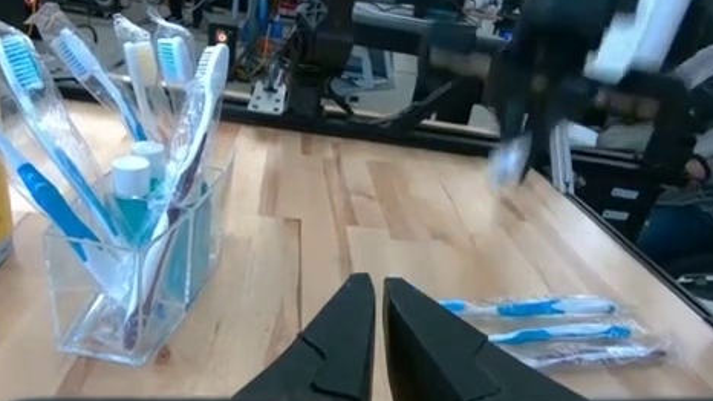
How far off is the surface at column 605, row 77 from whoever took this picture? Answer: about 345 millimeters
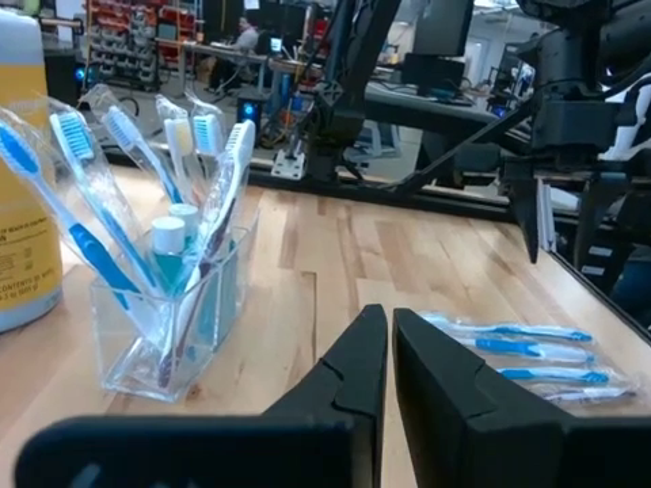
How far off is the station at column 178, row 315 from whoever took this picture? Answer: about 294 millimeters
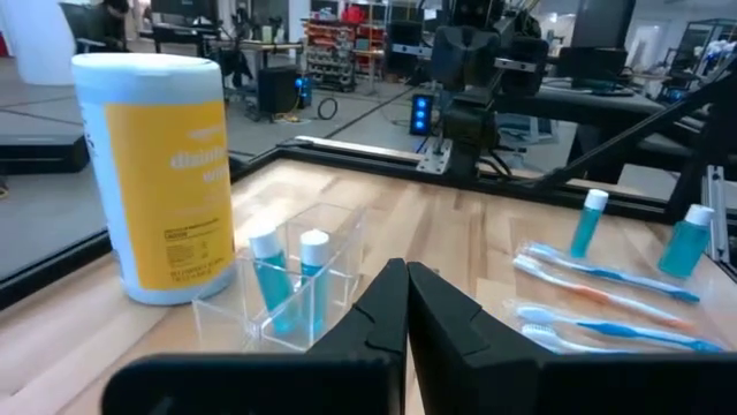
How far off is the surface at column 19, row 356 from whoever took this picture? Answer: about 295 millimeters
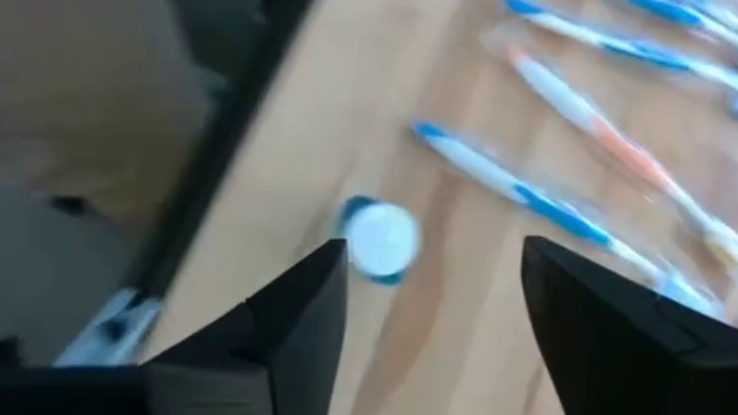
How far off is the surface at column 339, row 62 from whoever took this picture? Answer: about 251 millimeters
